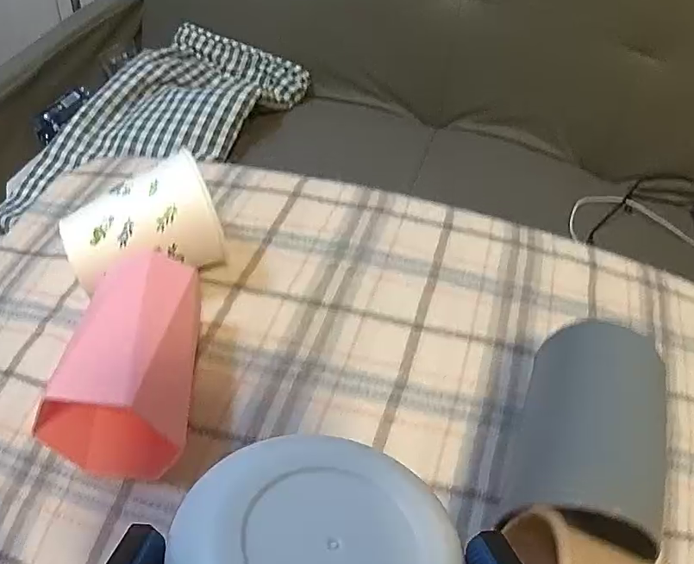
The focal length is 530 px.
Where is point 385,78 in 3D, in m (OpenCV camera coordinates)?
(0.068, -0.354, 0.866)

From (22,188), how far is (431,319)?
0.647 metres

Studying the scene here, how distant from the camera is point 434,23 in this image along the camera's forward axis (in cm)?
79.0

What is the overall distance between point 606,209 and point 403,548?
78.2 centimetres

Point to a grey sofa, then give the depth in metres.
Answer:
(447, 33), 0.793 metres

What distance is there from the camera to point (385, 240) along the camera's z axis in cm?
34.3

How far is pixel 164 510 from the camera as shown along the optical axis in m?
0.208

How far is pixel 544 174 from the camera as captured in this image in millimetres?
799

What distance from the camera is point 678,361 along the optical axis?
296 mm

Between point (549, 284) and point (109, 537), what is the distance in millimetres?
293

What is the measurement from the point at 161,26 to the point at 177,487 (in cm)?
95.7

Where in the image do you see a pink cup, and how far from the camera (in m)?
(128, 378), 0.187 m

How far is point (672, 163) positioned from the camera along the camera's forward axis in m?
0.775

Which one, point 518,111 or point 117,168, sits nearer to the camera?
point 117,168

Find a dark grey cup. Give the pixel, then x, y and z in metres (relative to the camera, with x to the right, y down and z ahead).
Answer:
[594, 412], at (0.098, 0.047, 0.188)

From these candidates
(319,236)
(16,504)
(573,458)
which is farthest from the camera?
(319,236)

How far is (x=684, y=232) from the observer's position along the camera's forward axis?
2.447 feet

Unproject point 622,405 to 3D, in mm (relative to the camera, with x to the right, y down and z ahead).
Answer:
(111, 44, 189)

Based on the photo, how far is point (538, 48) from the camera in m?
0.760

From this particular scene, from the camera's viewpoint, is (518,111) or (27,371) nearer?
(27,371)
